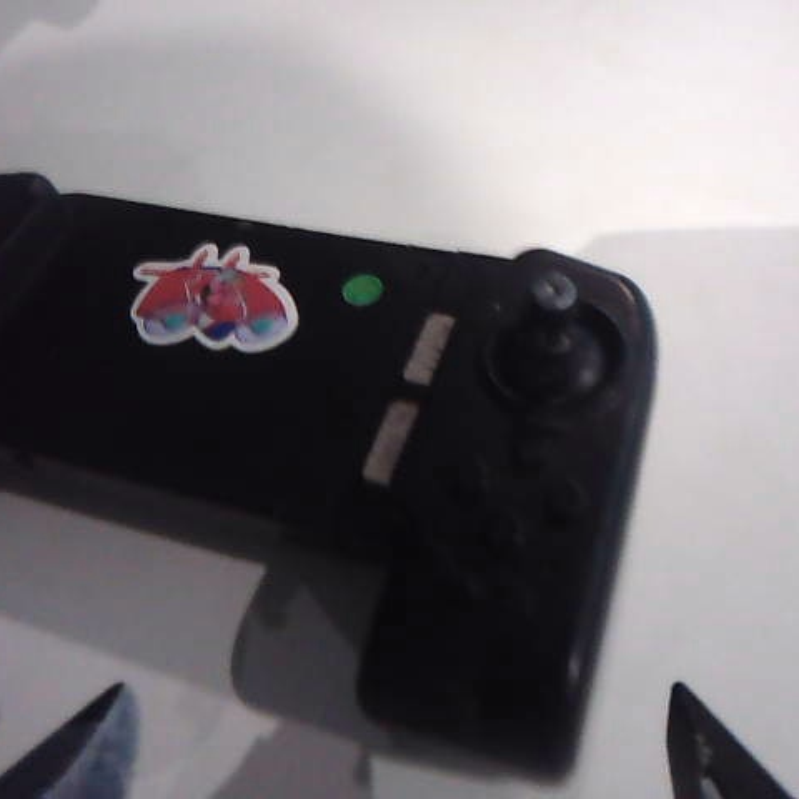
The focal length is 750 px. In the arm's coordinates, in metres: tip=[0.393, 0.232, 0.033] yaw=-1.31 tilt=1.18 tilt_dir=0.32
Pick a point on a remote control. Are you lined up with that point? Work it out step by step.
Remote control: at (431, 411)
Where the gripper would land if lowered vertically: (449, 755)
Error right in the picture ~ -0.005 m
Error up in the picture ~ 0.063 m
Picture right, in the arm's axes = (cos(yaw), sin(yaw)) = (cos(-1.31), sin(-1.31)) = (0.258, -0.966)
Picture up, in the arm's axes = (-sin(yaw), cos(yaw)) = (0.966, 0.258)
Move = error right * picture right + error up * picture up = -0.005 * (0.258, -0.966) + 0.063 * (0.966, 0.258) = (0.060, 0.021) m
Target = tip + move = (0.393, 0.232) + (0.060, 0.021) = (0.453, 0.253) m
Length of the move = sqrt(0.060**2 + 0.021**2) = 0.064 m
Lined up (within 0.02 m)? 0.064 >= 0.02, so no
